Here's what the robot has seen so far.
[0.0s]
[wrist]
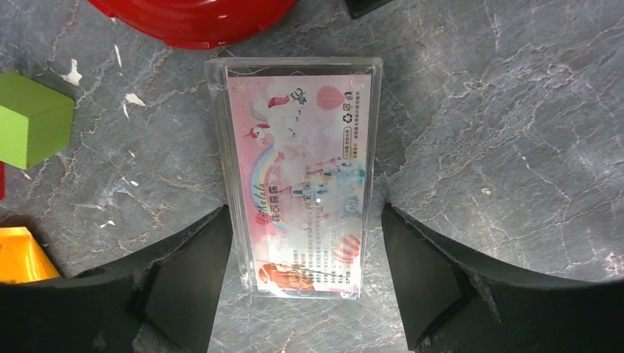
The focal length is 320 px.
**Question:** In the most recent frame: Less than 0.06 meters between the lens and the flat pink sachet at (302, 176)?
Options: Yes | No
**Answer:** No

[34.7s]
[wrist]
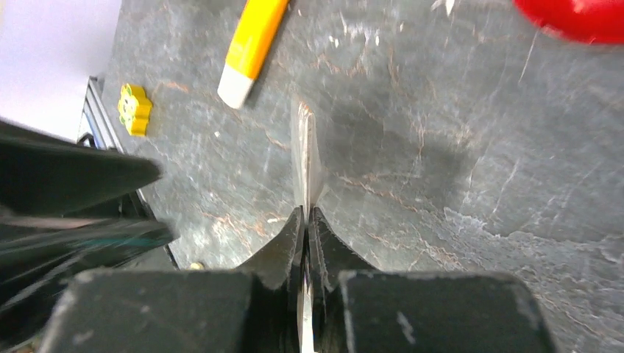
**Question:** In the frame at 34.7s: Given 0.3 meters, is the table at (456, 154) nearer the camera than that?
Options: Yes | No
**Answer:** Yes

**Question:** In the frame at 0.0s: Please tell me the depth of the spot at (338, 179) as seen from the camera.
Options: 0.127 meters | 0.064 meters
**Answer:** 0.127 meters

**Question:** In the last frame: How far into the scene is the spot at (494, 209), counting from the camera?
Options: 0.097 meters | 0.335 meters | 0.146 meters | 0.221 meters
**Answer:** 0.146 meters

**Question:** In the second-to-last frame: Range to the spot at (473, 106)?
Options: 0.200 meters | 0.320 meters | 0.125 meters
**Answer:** 0.125 meters

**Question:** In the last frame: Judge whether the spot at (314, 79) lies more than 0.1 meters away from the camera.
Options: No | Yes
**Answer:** Yes

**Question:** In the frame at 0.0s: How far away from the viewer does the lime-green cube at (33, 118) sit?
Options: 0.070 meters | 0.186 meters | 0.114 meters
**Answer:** 0.114 meters

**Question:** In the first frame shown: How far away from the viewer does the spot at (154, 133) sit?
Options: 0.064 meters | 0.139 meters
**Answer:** 0.139 meters

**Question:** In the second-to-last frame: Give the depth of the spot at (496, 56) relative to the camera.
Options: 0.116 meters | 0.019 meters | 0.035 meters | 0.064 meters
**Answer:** 0.116 meters

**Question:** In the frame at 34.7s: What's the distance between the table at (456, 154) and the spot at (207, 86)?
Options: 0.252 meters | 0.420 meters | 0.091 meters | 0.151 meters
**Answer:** 0.252 meters

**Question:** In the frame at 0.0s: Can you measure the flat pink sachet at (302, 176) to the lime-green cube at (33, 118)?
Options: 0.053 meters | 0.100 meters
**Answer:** 0.100 meters

